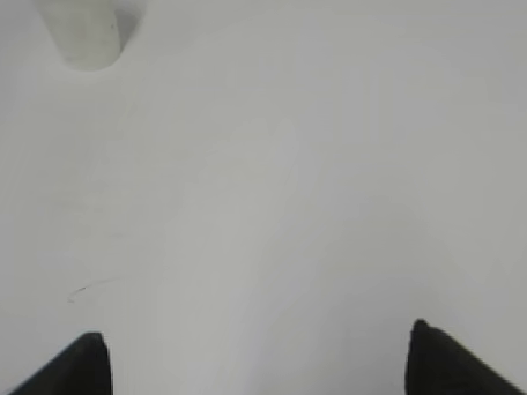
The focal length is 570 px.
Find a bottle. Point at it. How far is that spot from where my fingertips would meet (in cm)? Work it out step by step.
Where the fingertips would meet: pixel (258, 366), depth ≈ 12.1 cm
Bottle: pixel (80, 20), depth ≈ 45.9 cm
Ahead = object depth − fingertip depth = 45.9 − 12.1 = 33.8 cm
Right of the fingertips ≈ -14.6 cm
Down from the fingertips ≈ -20.9 cm
Total distance = √(ahead² + right² + down²) = √(33.8² + (-14.6)² + (-20.9)²) = 42.3 cm
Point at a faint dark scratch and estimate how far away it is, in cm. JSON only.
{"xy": [103, 281], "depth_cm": 38.2}
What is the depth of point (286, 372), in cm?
34.2
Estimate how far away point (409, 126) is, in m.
0.455
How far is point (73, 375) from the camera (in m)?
0.099
